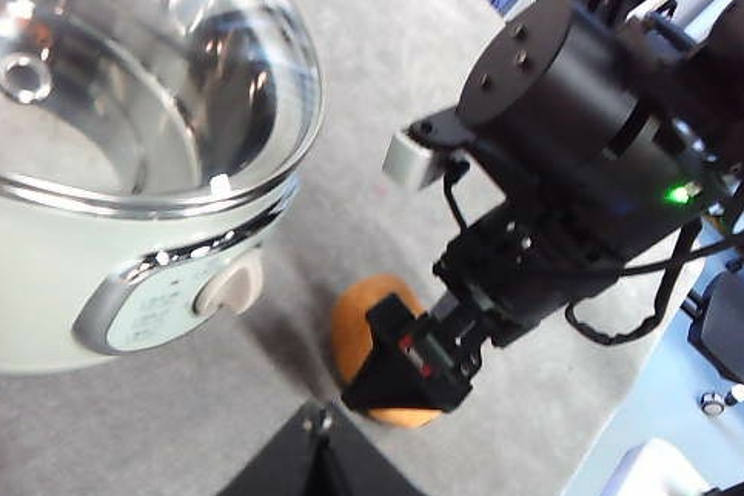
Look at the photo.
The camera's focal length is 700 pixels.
Question: Lateral offset direction of the round knob at <236, 287> relative to the TCP: left or right?
Answer: left

Question: What advance is still needed to bring the fingertips level with the round knob at <236, 287>? I need it in centimetres. Just the number.
Answer: 18

